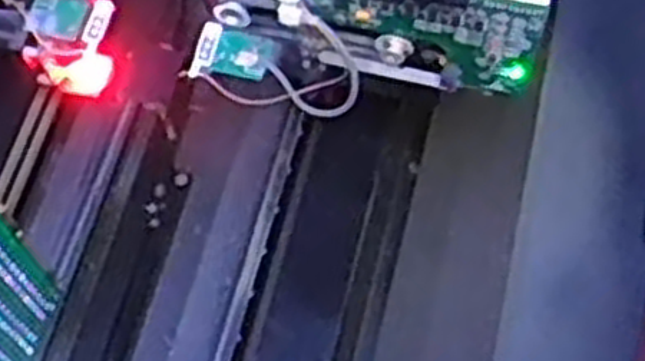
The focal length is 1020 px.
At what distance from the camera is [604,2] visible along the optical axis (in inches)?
28.13

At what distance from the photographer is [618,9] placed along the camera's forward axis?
721 millimetres

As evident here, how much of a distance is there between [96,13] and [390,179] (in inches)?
8.81

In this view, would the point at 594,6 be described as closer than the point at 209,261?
No

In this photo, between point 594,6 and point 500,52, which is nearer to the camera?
point 500,52

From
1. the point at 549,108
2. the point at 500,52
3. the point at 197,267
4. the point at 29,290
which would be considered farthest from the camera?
the point at 549,108

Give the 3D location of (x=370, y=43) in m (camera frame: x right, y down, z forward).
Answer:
(0.022, -0.064, 0.475)

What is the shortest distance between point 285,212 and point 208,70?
10.9 cm

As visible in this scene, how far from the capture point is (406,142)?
2.129ft

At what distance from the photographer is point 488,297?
628mm

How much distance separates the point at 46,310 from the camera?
17.01 inches

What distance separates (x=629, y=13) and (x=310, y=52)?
12.92 inches

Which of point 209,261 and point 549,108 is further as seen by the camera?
point 549,108

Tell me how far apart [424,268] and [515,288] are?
5.8 centimetres

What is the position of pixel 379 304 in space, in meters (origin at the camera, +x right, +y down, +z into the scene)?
(0.034, 0.074, 0.618)

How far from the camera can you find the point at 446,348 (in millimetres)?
613

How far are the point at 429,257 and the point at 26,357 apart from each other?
0.29 metres

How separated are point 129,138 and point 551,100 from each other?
31.5cm

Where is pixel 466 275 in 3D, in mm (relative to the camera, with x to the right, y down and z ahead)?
(88, 58, 632)

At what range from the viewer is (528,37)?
443mm

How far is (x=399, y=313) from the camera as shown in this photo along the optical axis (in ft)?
2.03

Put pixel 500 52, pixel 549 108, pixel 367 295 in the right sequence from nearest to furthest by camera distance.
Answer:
pixel 500 52 < pixel 367 295 < pixel 549 108

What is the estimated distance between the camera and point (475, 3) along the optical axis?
43.0 cm
